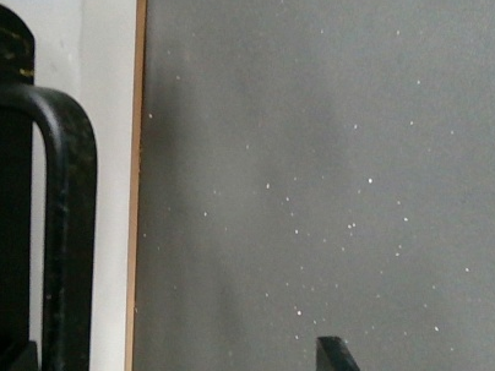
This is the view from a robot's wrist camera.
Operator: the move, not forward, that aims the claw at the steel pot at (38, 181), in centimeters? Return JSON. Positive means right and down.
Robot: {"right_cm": null, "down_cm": null}
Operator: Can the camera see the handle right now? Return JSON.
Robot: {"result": true}
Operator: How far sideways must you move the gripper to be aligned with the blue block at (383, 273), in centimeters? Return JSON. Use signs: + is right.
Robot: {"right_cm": null}
